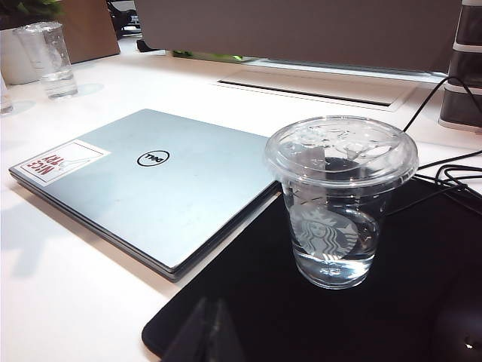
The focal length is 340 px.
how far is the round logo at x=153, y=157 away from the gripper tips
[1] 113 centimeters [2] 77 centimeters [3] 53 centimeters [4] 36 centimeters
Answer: 4
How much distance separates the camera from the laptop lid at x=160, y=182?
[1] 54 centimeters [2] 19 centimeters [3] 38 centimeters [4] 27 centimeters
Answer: 3
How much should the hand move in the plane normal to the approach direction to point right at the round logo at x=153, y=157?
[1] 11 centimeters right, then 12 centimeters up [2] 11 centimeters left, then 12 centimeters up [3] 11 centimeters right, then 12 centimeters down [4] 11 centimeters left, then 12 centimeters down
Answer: 4
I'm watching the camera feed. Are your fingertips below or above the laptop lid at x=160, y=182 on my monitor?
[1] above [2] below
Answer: 2
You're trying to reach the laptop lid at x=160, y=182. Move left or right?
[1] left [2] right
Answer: 1
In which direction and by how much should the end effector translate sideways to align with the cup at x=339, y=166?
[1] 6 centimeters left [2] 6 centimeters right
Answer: 2
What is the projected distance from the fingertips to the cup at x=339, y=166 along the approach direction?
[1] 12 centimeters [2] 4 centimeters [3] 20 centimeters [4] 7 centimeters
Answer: 1
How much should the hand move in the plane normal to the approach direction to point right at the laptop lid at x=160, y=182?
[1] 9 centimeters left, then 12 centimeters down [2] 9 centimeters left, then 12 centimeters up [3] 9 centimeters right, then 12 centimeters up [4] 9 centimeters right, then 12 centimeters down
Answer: 1
